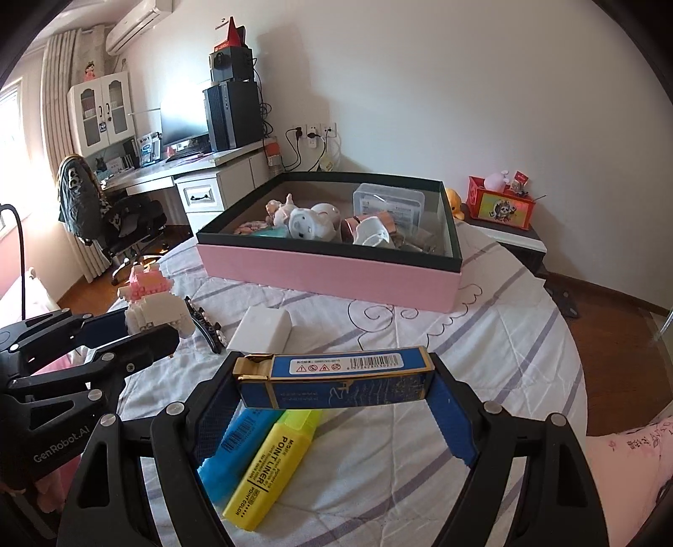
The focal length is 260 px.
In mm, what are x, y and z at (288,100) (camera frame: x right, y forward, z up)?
(-242, 1163, 1054)

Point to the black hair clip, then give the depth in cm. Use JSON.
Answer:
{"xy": [204, 324], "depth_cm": 22.2}

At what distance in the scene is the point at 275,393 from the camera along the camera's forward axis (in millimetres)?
95

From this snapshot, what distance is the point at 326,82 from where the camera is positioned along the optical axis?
1.052 m

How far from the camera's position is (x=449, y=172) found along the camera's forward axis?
1178 millimetres

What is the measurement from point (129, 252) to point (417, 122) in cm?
202.2

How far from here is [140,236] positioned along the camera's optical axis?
4.645 feet

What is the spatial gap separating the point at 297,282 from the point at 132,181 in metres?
1.635

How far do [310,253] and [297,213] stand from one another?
0.263 ft

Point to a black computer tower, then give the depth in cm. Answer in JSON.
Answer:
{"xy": [231, 113], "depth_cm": 98.0}

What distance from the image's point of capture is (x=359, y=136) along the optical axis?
1.208m

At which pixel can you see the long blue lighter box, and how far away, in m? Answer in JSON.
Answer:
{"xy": [336, 376], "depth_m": 0.093}

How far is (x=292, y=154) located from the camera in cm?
135.6

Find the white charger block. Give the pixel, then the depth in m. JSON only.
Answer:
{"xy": [263, 328], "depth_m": 0.203}

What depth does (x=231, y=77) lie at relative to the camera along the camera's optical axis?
0.902 metres

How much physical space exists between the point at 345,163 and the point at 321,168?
21.1 cm

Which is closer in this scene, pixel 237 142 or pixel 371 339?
pixel 371 339

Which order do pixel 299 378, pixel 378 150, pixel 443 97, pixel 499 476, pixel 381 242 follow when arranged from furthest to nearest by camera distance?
pixel 378 150 > pixel 443 97 > pixel 381 242 > pixel 299 378 > pixel 499 476

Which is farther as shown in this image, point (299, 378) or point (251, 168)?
point (251, 168)

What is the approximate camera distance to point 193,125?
122.2cm

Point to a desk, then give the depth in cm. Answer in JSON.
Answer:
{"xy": [189, 172], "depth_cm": 103.7}

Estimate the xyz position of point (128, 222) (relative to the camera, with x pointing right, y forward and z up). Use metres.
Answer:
(-1.416, 1.348, 0.454)

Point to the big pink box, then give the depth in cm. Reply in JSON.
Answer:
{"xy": [332, 273], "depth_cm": 24.1}
